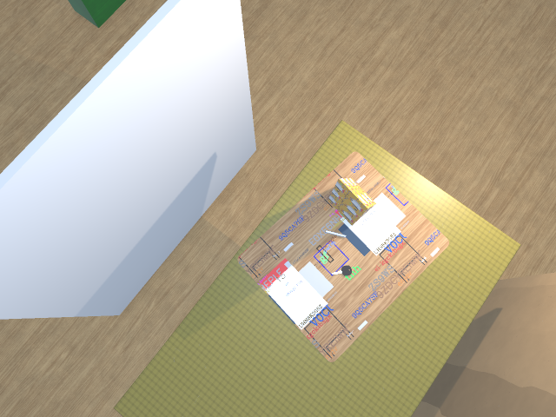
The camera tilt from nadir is 13°.
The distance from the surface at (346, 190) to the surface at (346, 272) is 0.234 m.
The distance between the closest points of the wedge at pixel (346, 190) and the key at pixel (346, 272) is 0.101 m.
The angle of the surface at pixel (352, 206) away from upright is 0°.
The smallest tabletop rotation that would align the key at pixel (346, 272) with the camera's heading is 76°.
